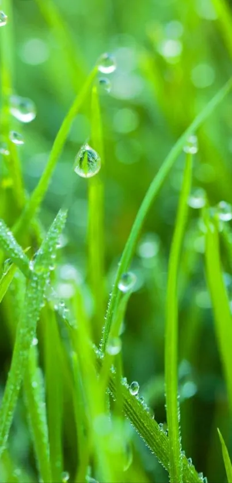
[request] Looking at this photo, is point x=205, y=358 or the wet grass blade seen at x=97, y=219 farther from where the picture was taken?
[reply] Point x=205, y=358
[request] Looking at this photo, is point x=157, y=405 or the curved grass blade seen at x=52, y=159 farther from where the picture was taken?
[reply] Point x=157, y=405
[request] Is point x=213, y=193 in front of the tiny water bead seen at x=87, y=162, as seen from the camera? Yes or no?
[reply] No
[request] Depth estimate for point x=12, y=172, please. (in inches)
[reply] 4.7 in
